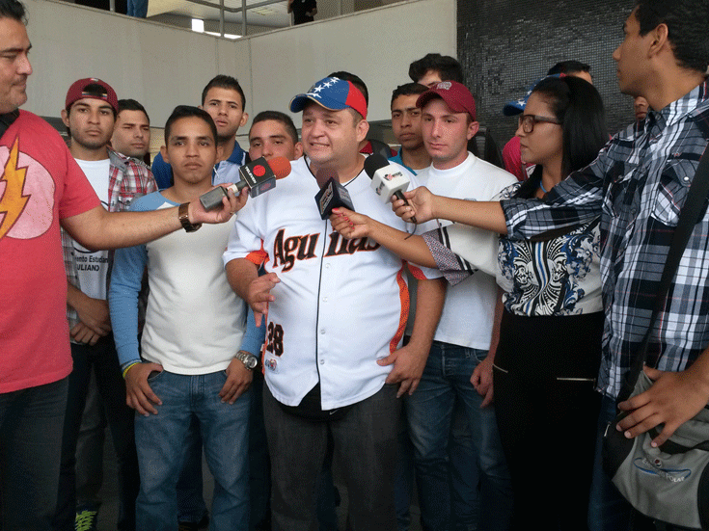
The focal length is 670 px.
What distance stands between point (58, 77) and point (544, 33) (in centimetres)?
505

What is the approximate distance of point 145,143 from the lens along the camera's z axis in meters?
4.08

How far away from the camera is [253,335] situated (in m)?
2.52

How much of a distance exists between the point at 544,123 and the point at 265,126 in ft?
4.97

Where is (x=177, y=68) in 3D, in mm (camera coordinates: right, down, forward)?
(-2190, -2446, 8449)

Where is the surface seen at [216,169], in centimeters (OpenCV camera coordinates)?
(-64, -45, 315)

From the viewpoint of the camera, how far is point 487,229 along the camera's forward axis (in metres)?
2.15

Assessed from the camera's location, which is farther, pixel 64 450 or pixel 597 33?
pixel 597 33

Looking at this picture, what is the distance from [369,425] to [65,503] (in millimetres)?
1508

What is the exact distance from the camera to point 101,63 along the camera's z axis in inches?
302

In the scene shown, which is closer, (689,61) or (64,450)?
(689,61)

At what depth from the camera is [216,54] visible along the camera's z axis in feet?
29.3

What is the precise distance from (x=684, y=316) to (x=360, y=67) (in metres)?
7.04

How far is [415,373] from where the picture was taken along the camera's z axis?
221cm

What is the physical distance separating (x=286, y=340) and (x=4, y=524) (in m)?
1.02

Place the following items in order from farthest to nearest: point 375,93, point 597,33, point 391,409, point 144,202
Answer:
point 375,93
point 597,33
point 144,202
point 391,409

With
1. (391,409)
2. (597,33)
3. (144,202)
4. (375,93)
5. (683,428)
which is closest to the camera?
(683,428)

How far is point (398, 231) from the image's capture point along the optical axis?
214cm

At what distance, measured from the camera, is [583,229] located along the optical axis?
2.05m

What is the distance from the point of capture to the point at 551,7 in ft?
20.7

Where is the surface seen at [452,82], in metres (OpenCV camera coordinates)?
(0.37, -0.69, 2.53)

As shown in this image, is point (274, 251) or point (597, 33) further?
point (597, 33)

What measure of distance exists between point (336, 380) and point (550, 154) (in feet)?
3.39
